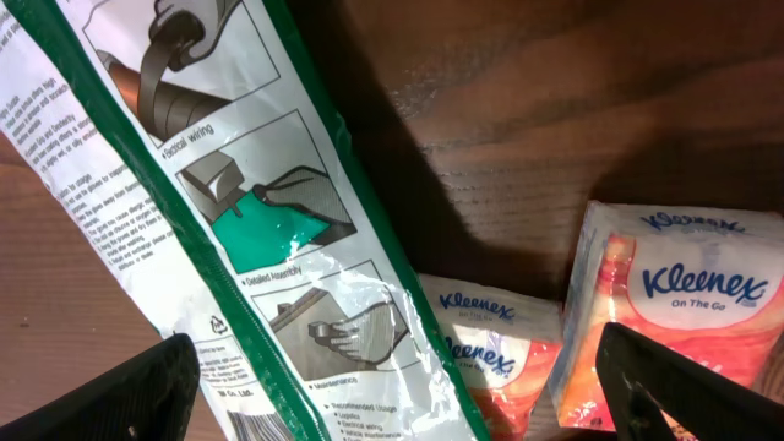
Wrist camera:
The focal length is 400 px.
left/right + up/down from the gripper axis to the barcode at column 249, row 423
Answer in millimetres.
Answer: It's 61 millimetres to the left and 82 millimetres down in the gripper's frame.
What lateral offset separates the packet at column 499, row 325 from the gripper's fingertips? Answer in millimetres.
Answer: Probably 36 millimetres to the right.
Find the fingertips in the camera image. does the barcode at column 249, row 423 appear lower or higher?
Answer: The barcode at column 249, row 423 is lower in the camera image.
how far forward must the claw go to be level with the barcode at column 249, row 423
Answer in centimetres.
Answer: Around 4.8 centimetres to go.
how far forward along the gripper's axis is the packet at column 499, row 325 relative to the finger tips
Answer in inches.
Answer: Approximately 1.2 inches.
